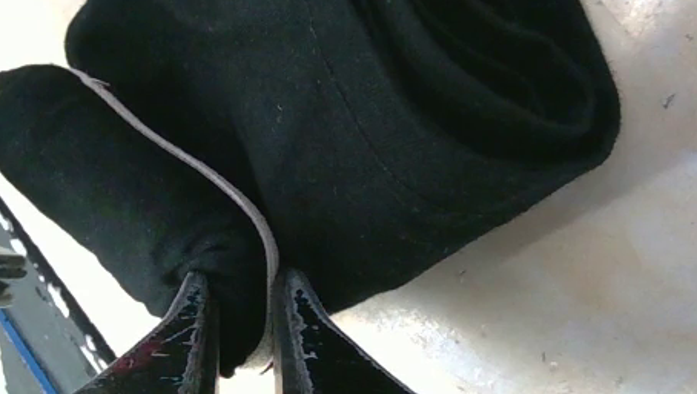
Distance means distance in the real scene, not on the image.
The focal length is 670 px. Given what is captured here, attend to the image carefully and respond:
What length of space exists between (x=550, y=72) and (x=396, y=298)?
0.06 meters

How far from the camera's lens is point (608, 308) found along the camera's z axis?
0.11 meters

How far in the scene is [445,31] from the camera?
101mm

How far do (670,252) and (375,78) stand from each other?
0.05 metres

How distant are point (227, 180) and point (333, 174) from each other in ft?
0.10

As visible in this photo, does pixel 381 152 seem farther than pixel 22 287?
No

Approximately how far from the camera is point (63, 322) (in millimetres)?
266

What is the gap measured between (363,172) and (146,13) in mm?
62

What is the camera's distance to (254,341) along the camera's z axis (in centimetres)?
13.4

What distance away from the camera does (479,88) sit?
100 mm

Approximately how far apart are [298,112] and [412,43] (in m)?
0.03

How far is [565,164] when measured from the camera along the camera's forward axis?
0.10 meters

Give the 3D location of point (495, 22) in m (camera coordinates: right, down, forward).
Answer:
(0.021, -0.026, 0.099)

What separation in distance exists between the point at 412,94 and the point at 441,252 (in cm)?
3.0

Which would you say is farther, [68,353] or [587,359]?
[68,353]

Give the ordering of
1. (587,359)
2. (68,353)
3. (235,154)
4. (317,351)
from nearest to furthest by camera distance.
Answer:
1. (317,351)
2. (587,359)
3. (235,154)
4. (68,353)

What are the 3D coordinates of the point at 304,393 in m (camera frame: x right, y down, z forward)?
(-0.005, 0.023, 0.079)

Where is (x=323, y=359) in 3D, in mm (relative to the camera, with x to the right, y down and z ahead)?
(-4, 22, 91)

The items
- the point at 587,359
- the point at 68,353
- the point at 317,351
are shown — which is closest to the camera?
the point at 317,351

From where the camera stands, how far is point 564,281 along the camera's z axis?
0.12 m

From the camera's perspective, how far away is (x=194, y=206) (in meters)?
0.13

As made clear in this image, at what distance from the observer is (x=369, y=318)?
0.15 meters

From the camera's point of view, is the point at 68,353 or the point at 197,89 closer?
the point at 197,89
